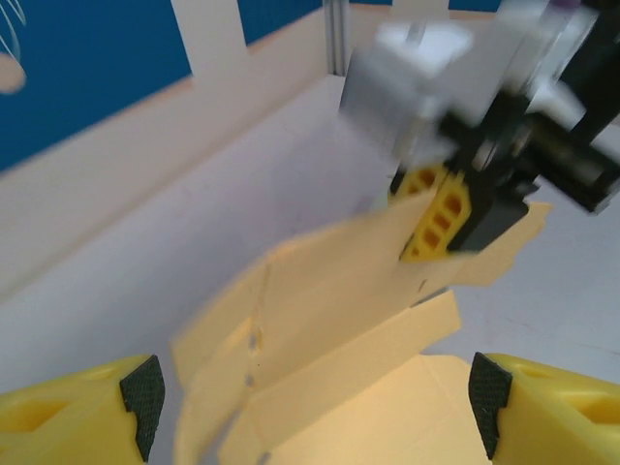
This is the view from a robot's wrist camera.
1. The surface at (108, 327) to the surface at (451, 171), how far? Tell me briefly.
About 0.386 m, straight-line.
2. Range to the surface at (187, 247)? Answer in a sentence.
The surface at (187, 247) sits about 0.484 m away.
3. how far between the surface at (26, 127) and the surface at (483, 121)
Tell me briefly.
0.483 m or so.
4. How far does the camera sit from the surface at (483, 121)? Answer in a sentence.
It's 0.115 m away.
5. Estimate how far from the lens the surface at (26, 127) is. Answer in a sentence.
I'd say 0.418 m.
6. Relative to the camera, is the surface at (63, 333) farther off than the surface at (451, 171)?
Yes.
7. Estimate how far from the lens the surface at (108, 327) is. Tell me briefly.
Looks like 0.405 m.
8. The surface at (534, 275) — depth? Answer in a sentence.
I'd estimate 0.400 m.
